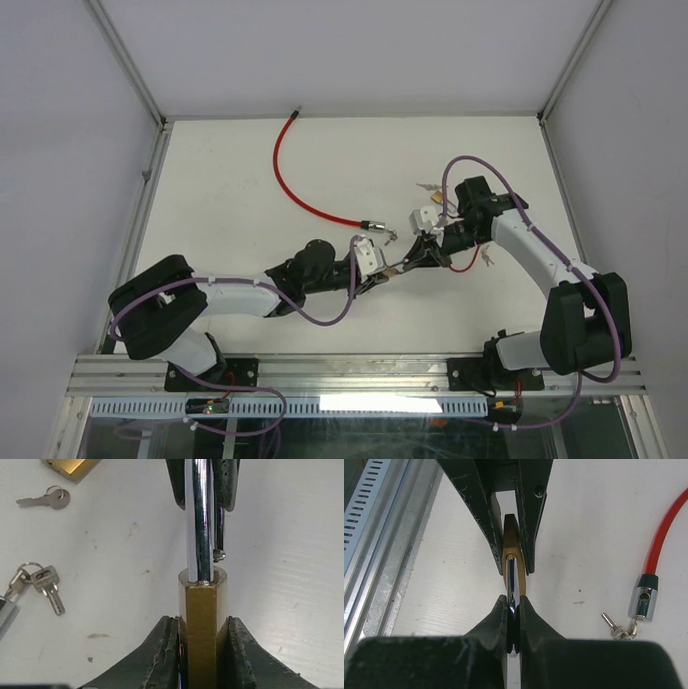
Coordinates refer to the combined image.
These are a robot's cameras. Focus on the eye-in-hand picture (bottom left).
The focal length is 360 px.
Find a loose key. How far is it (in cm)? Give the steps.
Position in the image: (51, 498)
Opposite edges: (25, 497), (70, 497)
Apparent size = 70 − 25 = 45 px
Actual size ≈ 3.8 cm
Depth = focal length × actual size / apparent size = 360 × 3.8 / 45 = 30.4 cm
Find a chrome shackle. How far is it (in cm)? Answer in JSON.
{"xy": [200, 542], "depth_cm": 11.0}
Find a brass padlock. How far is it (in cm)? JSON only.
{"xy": [203, 670], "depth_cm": 10.7}
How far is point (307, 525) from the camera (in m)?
0.263
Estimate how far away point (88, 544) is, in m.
0.277
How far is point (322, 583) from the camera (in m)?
0.244
